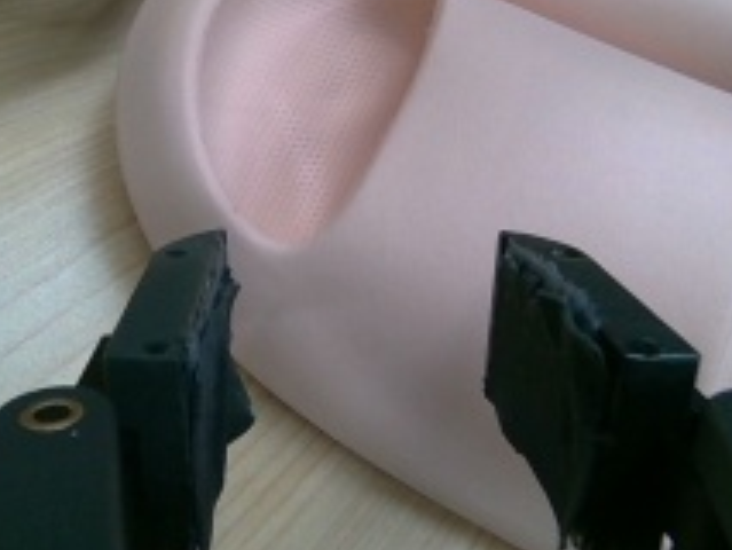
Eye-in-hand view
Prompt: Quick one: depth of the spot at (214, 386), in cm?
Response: Around 9 centimeters.

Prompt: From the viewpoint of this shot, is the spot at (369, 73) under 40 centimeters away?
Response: yes

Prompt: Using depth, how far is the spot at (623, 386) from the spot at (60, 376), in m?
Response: About 0.12 meters apart.

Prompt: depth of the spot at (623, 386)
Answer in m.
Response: 0.08 meters, roughly.

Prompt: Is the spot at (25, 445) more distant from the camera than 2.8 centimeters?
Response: yes

